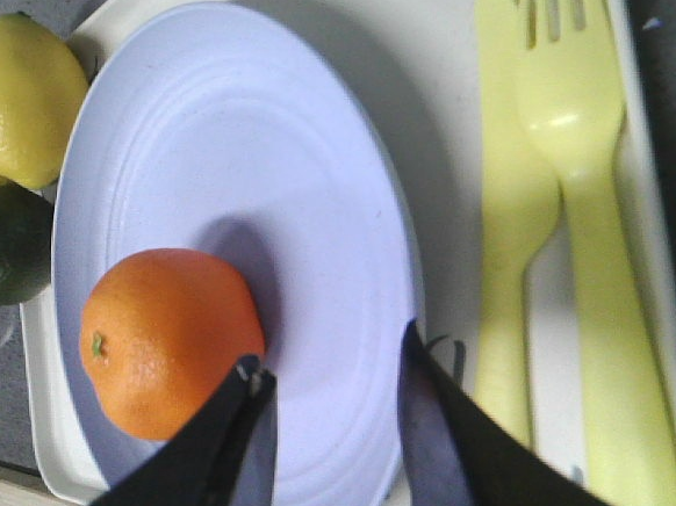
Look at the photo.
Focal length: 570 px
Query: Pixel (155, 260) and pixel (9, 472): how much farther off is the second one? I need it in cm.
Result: Pixel (9, 472) is 20.8 cm farther back.
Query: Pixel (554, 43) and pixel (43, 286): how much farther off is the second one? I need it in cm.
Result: Pixel (43, 286) is 19.5 cm farther back.
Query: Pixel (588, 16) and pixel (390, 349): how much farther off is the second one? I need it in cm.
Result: Pixel (390, 349) is 5.5 cm farther back.
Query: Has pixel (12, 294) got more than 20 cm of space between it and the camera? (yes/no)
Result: Yes
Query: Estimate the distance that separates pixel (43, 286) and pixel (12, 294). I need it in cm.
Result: Roughly 2.1 cm.
